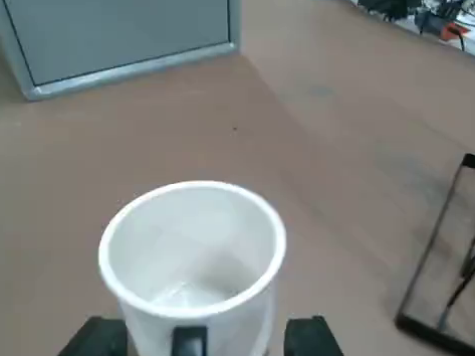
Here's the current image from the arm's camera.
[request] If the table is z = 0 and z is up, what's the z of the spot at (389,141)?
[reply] Its height is 0.0 cm.
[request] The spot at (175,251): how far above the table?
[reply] Its height is 4.2 cm.
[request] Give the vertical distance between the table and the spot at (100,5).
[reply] Its height is 10.3 cm.
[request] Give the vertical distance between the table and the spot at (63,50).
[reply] It's 5.6 cm up.
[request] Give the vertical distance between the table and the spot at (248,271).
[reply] Its height is 3.5 cm.
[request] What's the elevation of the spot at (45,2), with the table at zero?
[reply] Its height is 11.6 cm.
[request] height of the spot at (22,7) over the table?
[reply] It's 11.4 cm up.
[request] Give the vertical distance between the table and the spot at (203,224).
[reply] Its height is 6.0 cm.
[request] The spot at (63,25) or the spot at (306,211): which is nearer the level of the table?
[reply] It's the spot at (306,211).
